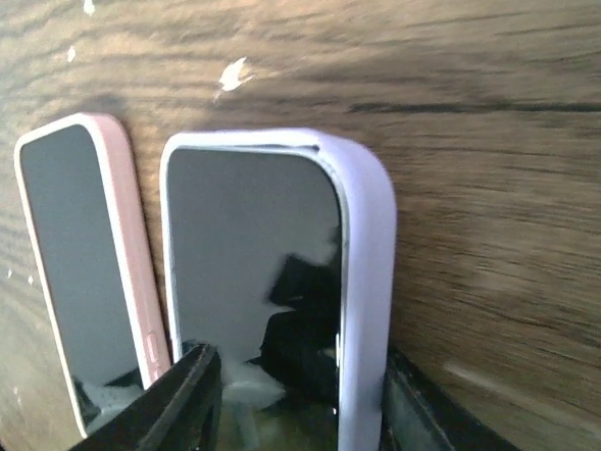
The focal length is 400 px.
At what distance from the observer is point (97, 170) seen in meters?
0.136

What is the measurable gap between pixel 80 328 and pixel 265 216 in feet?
0.412

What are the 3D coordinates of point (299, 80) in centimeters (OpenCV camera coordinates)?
(0.0, -3.5, 9.5)

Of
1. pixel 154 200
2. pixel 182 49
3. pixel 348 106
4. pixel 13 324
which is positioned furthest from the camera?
pixel 13 324

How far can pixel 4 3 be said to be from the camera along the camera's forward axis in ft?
0.586

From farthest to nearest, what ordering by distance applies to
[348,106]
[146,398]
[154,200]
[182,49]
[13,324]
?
[13,324]
[154,200]
[182,49]
[348,106]
[146,398]

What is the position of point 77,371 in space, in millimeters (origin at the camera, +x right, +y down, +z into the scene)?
(-105, 69, 182)

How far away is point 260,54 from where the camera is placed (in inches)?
3.95

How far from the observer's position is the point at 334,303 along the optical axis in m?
0.082

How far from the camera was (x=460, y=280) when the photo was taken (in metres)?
0.082

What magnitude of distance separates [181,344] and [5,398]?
0.298 metres

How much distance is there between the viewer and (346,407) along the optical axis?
81mm

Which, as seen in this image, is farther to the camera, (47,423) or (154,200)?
(47,423)

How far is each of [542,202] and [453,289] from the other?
0.024 metres

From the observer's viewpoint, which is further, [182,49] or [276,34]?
[182,49]

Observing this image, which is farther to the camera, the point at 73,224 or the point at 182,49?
the point at 73,224

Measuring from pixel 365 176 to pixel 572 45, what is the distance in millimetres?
39

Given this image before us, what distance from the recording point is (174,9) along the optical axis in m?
0.115

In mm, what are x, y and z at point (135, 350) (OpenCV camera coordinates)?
(-62, 47, 146)

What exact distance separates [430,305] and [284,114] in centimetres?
5.7

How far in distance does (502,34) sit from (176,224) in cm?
9.1

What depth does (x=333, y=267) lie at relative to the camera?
0.081 metres

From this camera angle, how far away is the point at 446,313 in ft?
0.280
